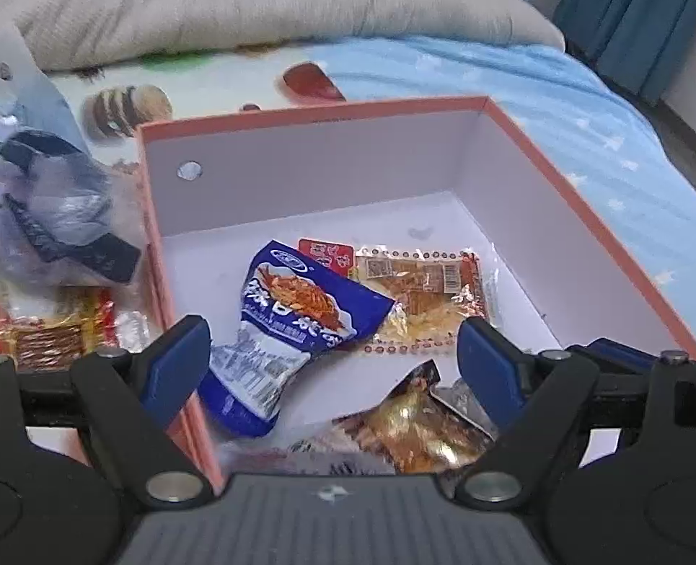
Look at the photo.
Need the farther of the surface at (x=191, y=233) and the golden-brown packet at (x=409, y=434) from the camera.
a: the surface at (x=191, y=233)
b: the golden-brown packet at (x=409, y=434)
a
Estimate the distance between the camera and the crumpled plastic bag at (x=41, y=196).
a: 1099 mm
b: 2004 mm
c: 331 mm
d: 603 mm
c
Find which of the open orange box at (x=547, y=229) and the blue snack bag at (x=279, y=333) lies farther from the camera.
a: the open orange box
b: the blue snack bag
a
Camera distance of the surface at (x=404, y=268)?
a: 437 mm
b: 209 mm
a
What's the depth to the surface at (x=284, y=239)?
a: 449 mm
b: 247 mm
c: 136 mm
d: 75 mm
a
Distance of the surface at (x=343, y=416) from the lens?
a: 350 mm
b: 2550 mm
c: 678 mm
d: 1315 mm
a
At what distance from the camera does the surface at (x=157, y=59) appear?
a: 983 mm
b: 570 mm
b
